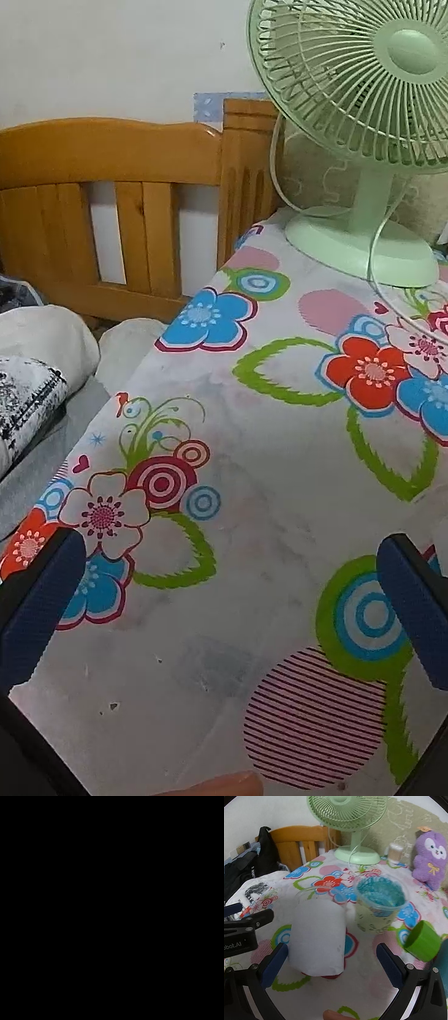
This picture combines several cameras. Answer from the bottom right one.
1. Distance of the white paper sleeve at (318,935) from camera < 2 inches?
No.
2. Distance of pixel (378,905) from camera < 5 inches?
Yes.
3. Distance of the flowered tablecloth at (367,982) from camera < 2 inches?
No.
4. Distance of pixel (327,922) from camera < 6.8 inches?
Yes.
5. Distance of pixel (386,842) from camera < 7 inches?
No.
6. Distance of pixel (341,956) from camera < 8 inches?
Yes.
